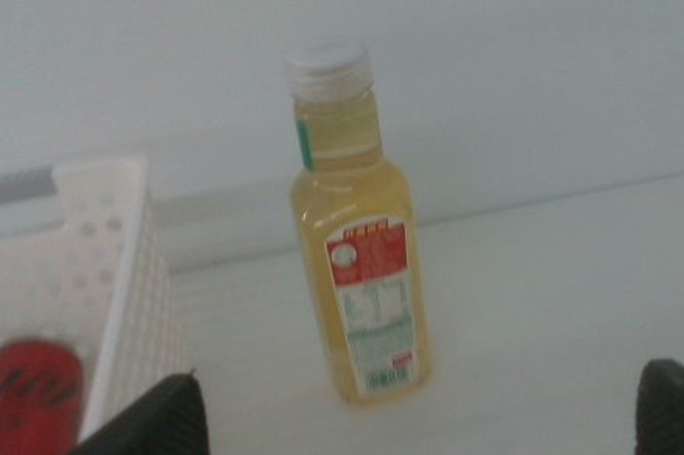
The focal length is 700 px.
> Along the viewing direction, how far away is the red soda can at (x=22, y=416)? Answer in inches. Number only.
14.9
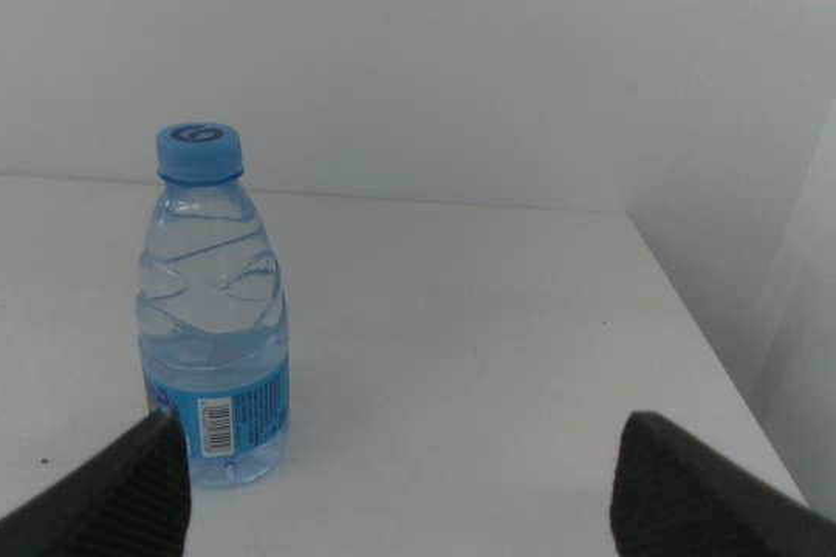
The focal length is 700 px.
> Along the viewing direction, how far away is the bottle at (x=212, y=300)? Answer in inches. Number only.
11.3
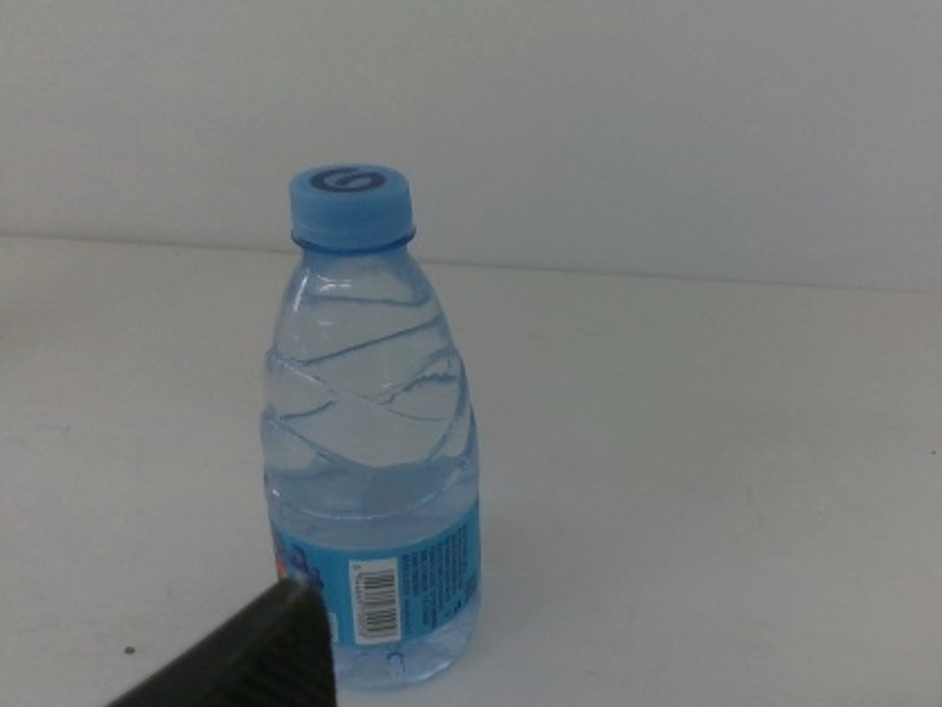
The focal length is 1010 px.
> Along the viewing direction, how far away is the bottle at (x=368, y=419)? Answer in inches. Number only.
11.3
